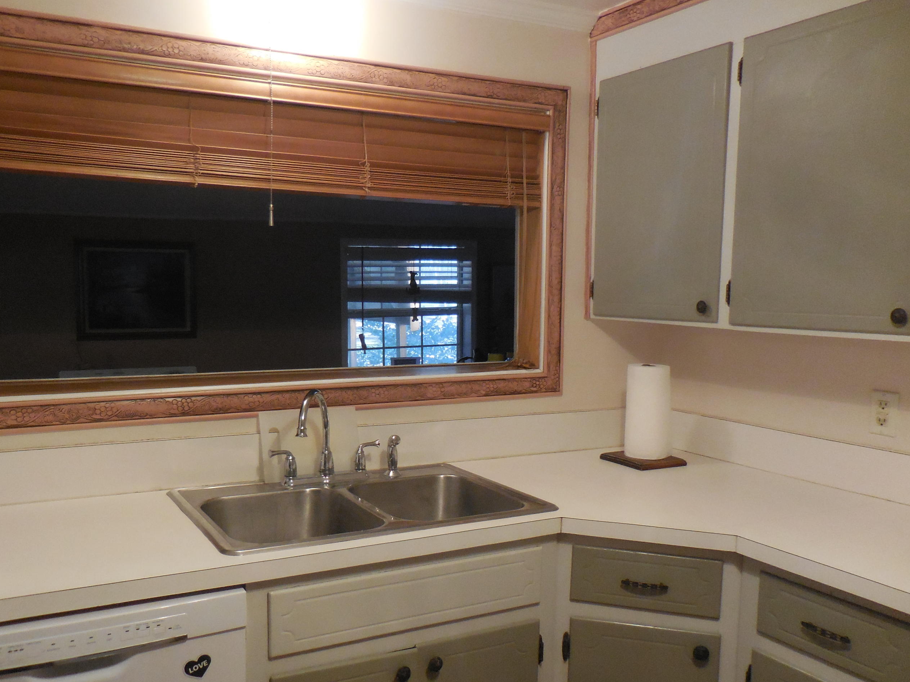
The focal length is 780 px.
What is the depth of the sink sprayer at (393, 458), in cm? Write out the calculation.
Opposite edges: (393, 434), (392, 477)
True size ≈ 12.2 cm
Size in the image = √((393 - 392)² + (477 - 434)²) = 43 px
Depth = focal length × true size / size in the image = 780 × 12.2 / 43 = 221.3 cm
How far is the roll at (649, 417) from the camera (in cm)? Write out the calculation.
Opposite edges: (649, 364), (646, 459)
True size ≈ 29.7 cm
Size in the image = √((649 - 646)² + (459 - 364)²) = 95 px
Depth = focal length × true size / size in the image = 780 × 29.7 / 95 = 243.9 cm
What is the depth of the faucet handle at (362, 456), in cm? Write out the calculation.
Opposite edges: (374, 439), (357, 471)
True size ≈ 10.3 cm
Size in the image = √((374 - 357)² + (471 - 439)²) = 36 px
Depth = focal length × true size / size in the image = 780 × 10.3 / 36 = 223.2 cm
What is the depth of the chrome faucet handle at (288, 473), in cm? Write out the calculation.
Opposite edges: (273, 450), (291, 486)
True size ≈ 10.9 cm
Size in the image = √((291 - 273)² + (486 - 450)²) = 40 px
Depth = focal length × true size / size in the image = 780 × 10.9 / 40 = 212.6 cm
